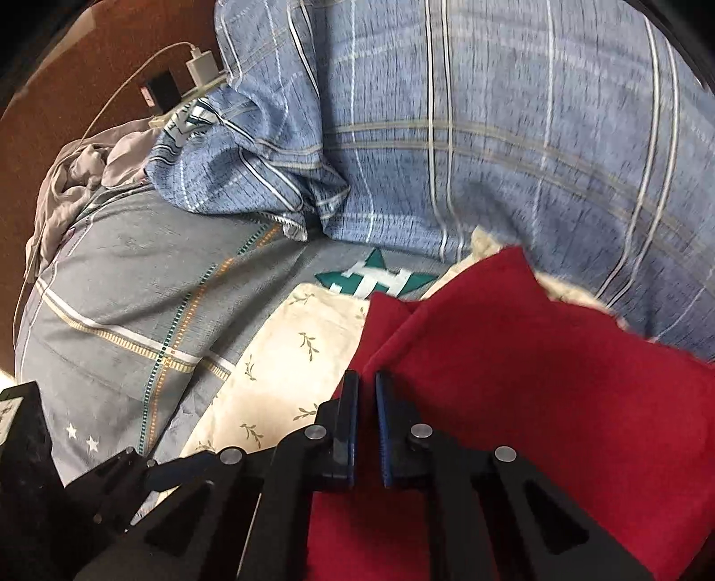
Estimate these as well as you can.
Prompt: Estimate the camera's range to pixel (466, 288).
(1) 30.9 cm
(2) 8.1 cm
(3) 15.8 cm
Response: 3

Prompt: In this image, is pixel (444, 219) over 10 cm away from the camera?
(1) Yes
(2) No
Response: 1

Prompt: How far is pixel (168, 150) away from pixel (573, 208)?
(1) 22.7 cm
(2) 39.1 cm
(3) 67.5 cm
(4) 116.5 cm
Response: 2

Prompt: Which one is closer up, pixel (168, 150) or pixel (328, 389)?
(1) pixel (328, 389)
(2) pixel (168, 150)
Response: 1

